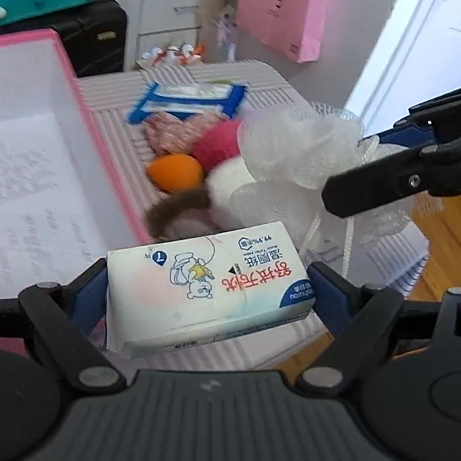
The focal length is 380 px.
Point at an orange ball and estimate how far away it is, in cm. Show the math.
Location: (173, 173)
Edges: (149, 177), (202, 167)
Apparent size = sqrt((202 - 149)**2 + (177 - 167)**2) = 54 px
True size ~ 5.3 cm
Depth = focal length * true size / apparent size = 380 * 5.3 / 54 = 37.3 cm
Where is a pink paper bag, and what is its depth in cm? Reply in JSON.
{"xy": [281, 4], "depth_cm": 100.1}
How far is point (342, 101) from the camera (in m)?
1.000
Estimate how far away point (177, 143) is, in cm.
38.0
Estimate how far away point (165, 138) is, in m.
0.385
